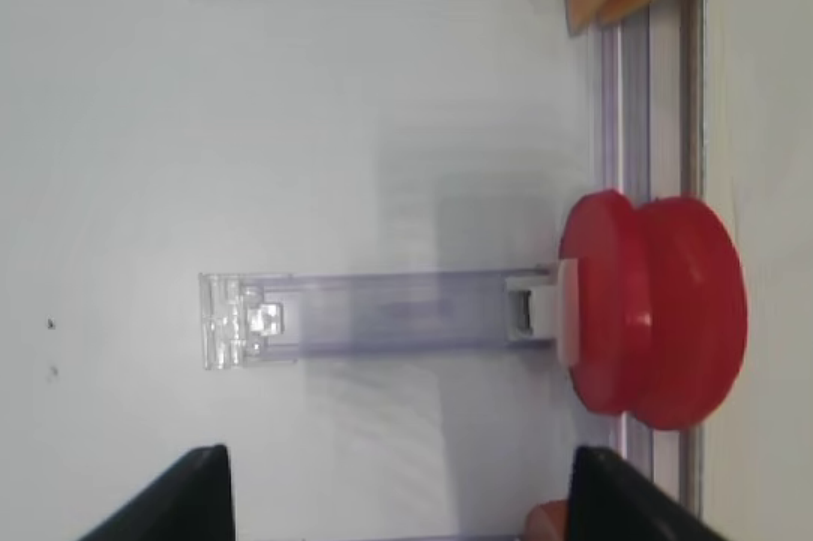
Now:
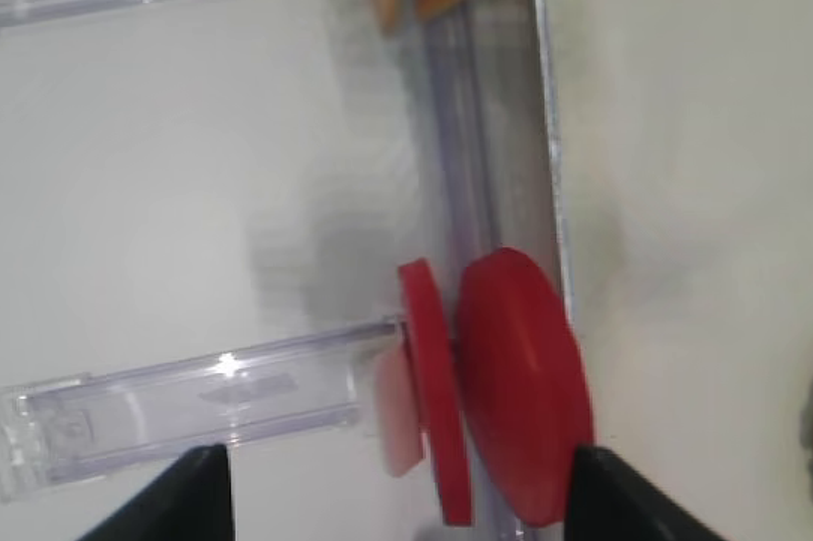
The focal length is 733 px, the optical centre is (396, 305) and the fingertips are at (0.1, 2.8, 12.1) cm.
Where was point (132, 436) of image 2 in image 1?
[313, 334]
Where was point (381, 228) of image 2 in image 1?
[544, 193]
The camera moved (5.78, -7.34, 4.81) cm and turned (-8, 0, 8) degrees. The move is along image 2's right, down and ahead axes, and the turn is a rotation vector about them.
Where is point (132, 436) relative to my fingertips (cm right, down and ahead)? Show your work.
Match in image 1: (313, 334)
Lens distortion: small
Without the rotation = (313, 334) rotated by (8, 0, -8) degrees = (310, 243)
Shift in y = 243 − 436 = -193 px
Pixels from centre = 243 − 305 = -62 px
Depth = (focal length × move down − pixels from centre × move ahead) / shift = (733 × (-7.34) − (-62) × 4.81) / (-193) = (-5380.22 − (-298.22)) / (-193) = -5082 / (-193) = 26.3 cm
Right of the camera = (x − centre x) × depth / focal length = (132 − 396) × 26.3 / 733 = -9.5 cm
Down from the camera = (y − centre y) × depth / focal length = (436 − 305) × 26.3 / 733 = 4.7 cm
From the fingertips = (right, down, depth) − fingertips = (-9.5, 4.7, 26.3) − (0.1, 2.8, 12.1) = (-9.6, 1.9, 14.2) cm
Between the fingers? no
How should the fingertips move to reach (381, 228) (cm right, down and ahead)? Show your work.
Match in image 1: (544, 193)
Lens distortion: small
Without the rotation = (544, 193) rotated by (8, 0, -8) degrees = (524, 65)
Shift in y = 65 − 228 = -163 px
Pixels from centre = 65 − 305 = -240 px
Depth = (focal length × move down − pixels from centre × move ahead) / shift = (733 × (-7.34) − (-240) × 4.81) / (-163) = (-5380.22 − (-1154.4)) / (-163) = -4225.82 / (-163) = 25.9 cm
Right of the camera = (x − centre x) × depth / focal length = (381 − 396) × 25.9 / 733 = -0.5 cm
Down from the camera = (y − centre y) × depth / focal length = (228 − 305) × 25.9 / 733 = -2.7 cm
From the fingertips = (right, down, depth) − fingertips = (-0.5, -2.7, 25.9) − (0.1, 2.8, 12.1) = (-0.6, -5.5, 13.8) cm
Between the fingers? no
